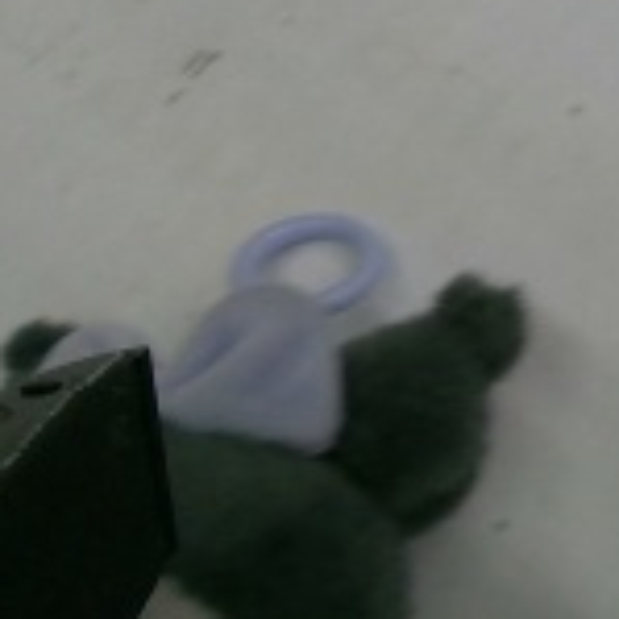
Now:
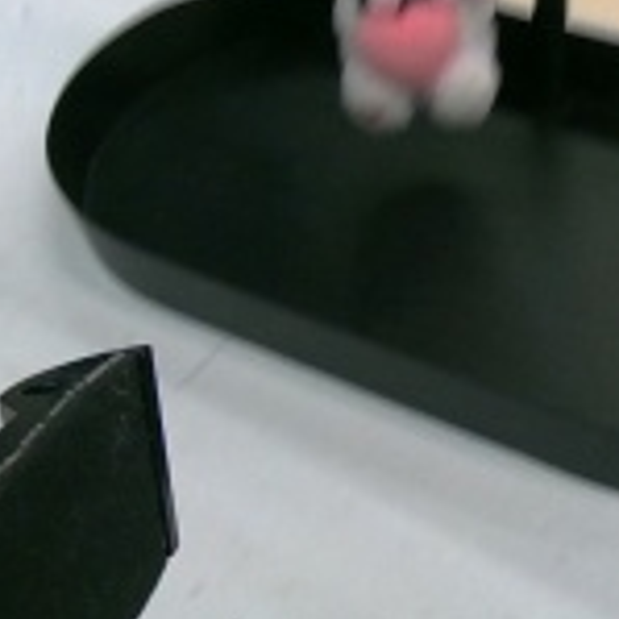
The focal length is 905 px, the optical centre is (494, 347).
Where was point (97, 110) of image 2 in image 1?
out of view
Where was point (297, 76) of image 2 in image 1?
out of view
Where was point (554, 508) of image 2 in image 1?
out of view
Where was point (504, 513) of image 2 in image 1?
out of view
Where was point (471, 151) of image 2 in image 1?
out of view
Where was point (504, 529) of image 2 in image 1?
out of view
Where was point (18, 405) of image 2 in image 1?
on the gripper
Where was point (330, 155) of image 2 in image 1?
out of view
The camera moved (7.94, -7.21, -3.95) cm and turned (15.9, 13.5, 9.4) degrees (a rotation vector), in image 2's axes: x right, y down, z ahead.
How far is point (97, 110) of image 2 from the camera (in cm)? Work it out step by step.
Same point in image 1: out of view, so can't triangulate
Estimated depth ≈ 32.7 cm
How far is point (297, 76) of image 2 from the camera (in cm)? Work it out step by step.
Same point in image 1: out of view, so can't triangulate
Estimated depth ≈ 35.7 cm
